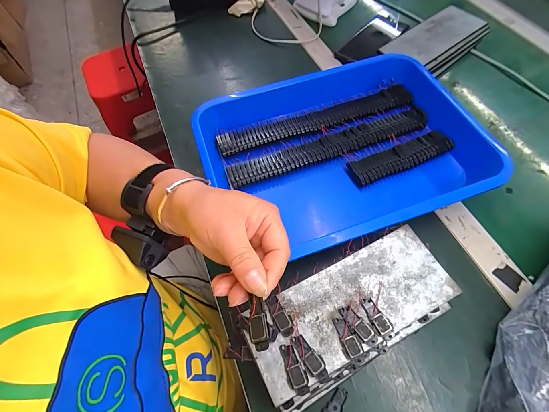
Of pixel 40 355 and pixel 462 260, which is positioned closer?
pixel 40 355

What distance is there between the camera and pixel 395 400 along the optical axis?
0.264 metres

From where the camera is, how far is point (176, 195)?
0.243 m

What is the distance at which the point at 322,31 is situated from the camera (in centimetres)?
57.6

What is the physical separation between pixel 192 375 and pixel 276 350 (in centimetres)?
11.1

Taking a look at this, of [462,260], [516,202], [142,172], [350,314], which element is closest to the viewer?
[350,314]

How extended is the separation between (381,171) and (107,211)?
337 mm

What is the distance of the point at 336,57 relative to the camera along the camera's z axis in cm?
51.4

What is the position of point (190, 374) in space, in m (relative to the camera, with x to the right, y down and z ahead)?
(-0.089, 0.178, 0.290)

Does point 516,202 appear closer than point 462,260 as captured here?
No

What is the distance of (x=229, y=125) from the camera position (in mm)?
428

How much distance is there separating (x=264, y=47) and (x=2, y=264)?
21.62 inches

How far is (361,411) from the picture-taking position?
26.1cm

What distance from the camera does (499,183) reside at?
32.1 cm

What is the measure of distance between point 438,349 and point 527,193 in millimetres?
251

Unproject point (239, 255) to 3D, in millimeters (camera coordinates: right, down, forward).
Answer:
(-26, 36, 199)

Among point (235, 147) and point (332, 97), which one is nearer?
point (235, 147)

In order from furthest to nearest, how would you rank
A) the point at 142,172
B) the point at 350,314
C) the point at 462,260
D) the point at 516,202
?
the point at 516,202, the point at 462,260, the point at 142,172, the point at 350,314

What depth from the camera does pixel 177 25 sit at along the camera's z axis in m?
0.588

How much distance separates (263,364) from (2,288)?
194mm

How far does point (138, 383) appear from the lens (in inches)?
8.40

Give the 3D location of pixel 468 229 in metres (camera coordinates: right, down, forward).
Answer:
(0.243, 0.029, 0.343)

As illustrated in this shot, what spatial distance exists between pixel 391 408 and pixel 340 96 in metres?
0.423
